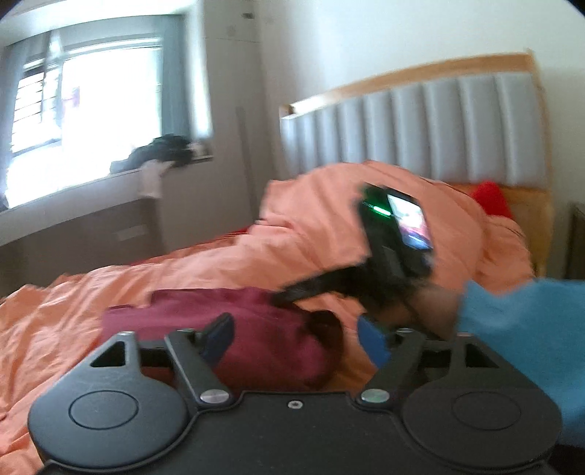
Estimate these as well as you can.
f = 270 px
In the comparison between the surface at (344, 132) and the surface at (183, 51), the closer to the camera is the surface at (344, 132).
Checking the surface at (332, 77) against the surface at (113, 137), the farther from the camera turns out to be the surface at (113, 137).
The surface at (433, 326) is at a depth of 17 centimetres.
